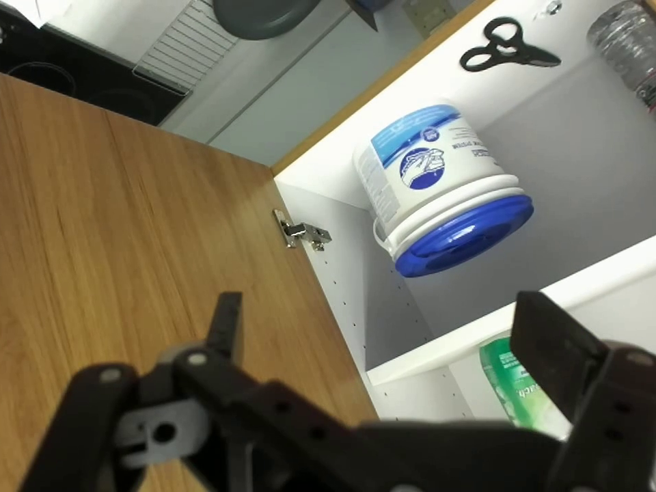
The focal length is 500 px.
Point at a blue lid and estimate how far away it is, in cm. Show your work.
Pixel: (466, 239)
Edge pixels: (398, 270), (532, 203)
Apparent span = sqrt((532 - 398)^2 + (270 - 203)^2) = 150 px
Actual span ≈ 18.2 cm
Distance from the camera = focal length * actual span / apparent span = 500 * 18.2 / 150 = 60.7 cm
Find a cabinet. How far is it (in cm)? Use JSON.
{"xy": [575, 178], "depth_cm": 75.4}
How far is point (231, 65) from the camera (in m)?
1.222
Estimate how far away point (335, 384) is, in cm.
55.9
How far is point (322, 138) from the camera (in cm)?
66.3
